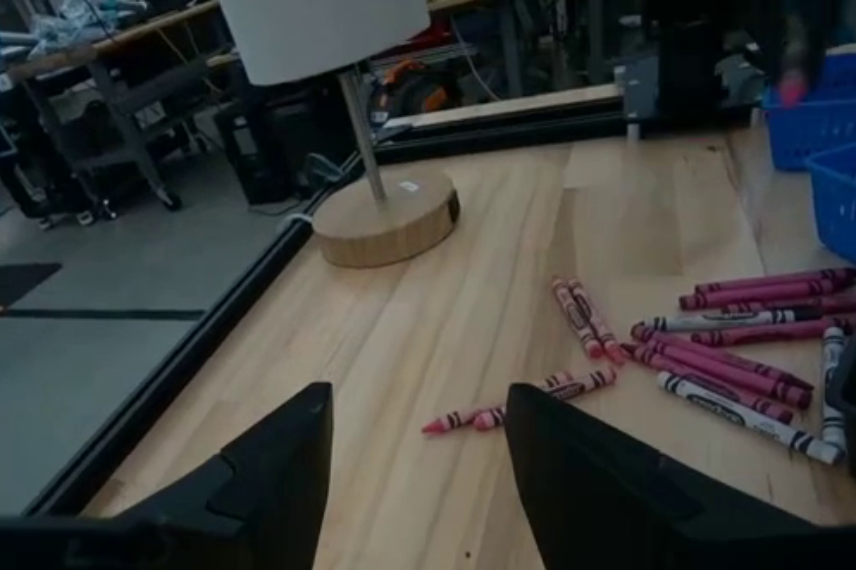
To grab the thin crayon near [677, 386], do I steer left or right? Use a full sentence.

Relative to the gripper, the thin crayon near [677, 386] is on the right.

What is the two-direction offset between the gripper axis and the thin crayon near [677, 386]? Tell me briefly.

Shift 5.9 inches to the right and 3.2 inches down.

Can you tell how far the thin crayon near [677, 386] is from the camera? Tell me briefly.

The depth of the thin crayon near [677, 386] is 11.5 inches.

